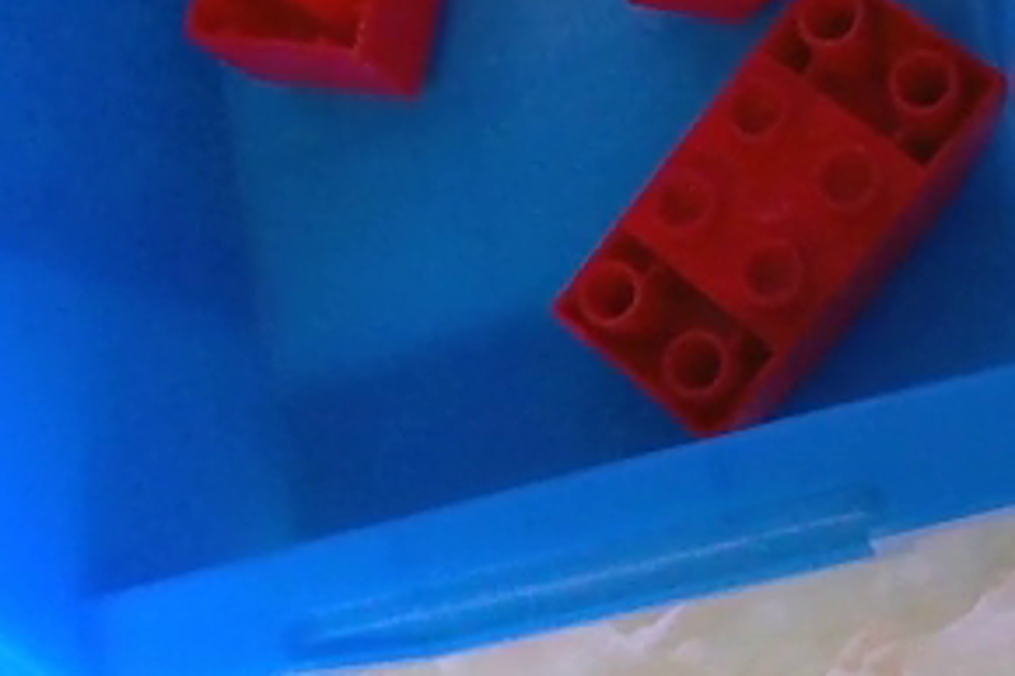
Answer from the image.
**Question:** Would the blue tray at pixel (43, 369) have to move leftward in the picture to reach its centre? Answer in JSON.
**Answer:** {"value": "no"}

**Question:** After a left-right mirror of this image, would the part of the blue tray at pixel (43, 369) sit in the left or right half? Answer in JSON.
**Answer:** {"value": "right"}

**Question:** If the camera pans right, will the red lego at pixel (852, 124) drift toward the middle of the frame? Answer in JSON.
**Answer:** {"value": "yes"}

